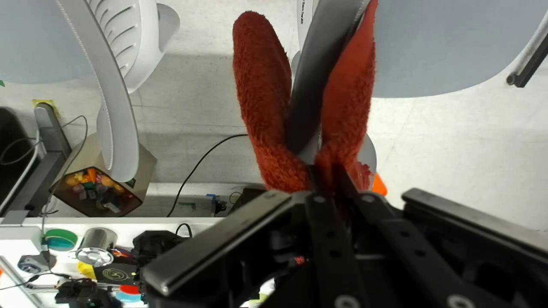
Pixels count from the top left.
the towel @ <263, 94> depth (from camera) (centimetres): 18
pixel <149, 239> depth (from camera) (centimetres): 87
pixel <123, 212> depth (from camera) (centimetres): 141
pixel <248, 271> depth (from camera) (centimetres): 11
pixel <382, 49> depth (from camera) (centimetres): 68
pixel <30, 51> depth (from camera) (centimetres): 71
